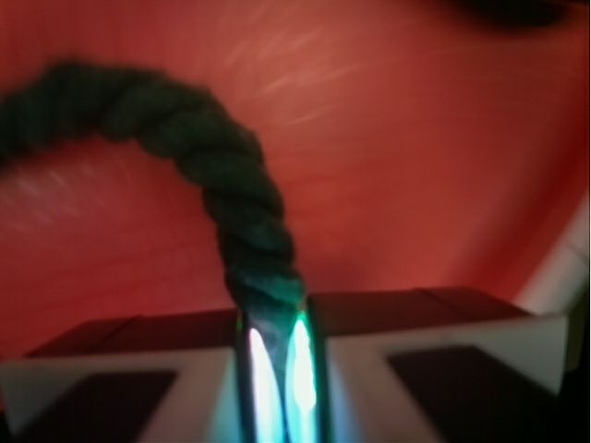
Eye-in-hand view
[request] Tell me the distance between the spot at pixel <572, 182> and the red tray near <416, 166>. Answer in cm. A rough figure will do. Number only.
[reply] 6
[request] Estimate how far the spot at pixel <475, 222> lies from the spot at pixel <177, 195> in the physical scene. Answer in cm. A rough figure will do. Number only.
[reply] 9
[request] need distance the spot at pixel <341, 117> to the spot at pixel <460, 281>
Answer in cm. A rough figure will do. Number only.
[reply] 6
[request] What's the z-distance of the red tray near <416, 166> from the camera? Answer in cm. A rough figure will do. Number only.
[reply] 8
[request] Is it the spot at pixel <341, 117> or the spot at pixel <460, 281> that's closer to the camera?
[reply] spot at pixel <341, 117>
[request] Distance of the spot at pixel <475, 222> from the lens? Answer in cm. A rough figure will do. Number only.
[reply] 9
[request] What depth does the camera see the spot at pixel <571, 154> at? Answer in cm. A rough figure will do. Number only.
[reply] 9
